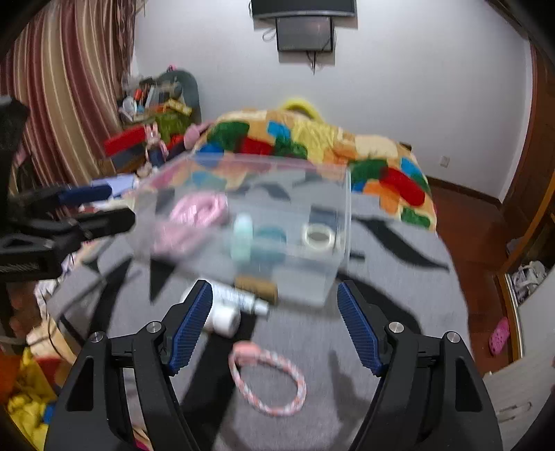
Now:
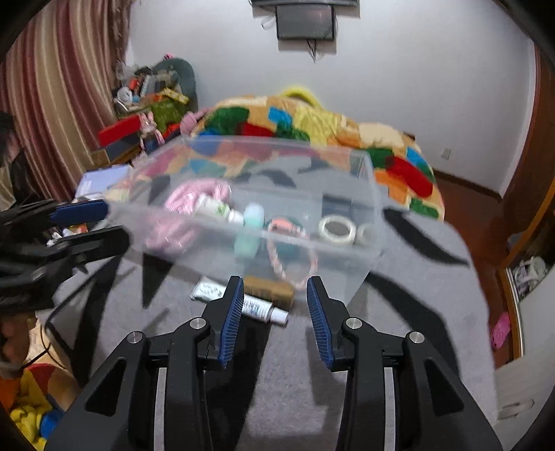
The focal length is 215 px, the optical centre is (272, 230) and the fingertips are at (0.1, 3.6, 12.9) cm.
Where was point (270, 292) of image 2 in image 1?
[257, 290]
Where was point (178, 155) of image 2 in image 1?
[182, 168]
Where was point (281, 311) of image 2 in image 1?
[263, 306]
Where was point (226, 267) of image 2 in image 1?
[223, 269]
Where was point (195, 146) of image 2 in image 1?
[198, 161]
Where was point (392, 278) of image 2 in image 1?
[369, 281]
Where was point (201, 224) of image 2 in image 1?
[202, 232]
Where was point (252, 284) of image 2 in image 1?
[241, 283]
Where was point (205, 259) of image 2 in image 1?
[205, 262]
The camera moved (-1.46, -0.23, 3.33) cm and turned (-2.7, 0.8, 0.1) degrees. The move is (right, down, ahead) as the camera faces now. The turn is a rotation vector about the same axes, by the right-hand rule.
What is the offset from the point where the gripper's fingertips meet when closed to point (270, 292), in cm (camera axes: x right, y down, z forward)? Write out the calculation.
Match in image 1: (257, 290)
Lens distortion: small
Corrected for the turn = (257, 290) rotated by (2.7, -0.8, -0.1) degrees = (254, 279)
Disparity in x = 254 − 270 = -16 px
Pixels from centre = 254 − 272 = -18 px
Depth = (focal length × move right − pixels from centre × move ahead) ÷ disparity = (215 × (-1.46) − (-18) × 3.33) ÷ (-16) = (-313.9 − (-59.94)) ÷ (-16) = -253.96 ÷ (-16) = 15.9 cm
Right of the camera = (x − centre x) × depth ÷ focal length = (270 − 272) × 15.9 ÷ 215 = -0.1 cm
Down from the camera = (y − centre y) × depth ÷ focal length = (292 − 230) × 15.9 ÷ 215 = 4.6 cm
From the fingertips = (right, down, depth) − fingertips = (-0.1, 4.6, 15.9) − (0.1, 3.6, 12.9) = (-0.2, 1.0, 3.0) cm
Is that point where the fingertips would close? no
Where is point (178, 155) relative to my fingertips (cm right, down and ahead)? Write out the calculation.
Match in image 1: (182, 168)
Lens distortion: too large to triangulate
Depth ≈ 27.3 cm
Right of the camera ≈ -13.3 cm
Down from the camera ≈ -10.7 cm
From the fingertips = (right, down, depth) − fingertips = (-13.3, -10.7, 27.3) − (0.1, 3.6, 12.9) = (-13.4, -14.3, 14.4) cm
Is that point where the fingertips would close? no
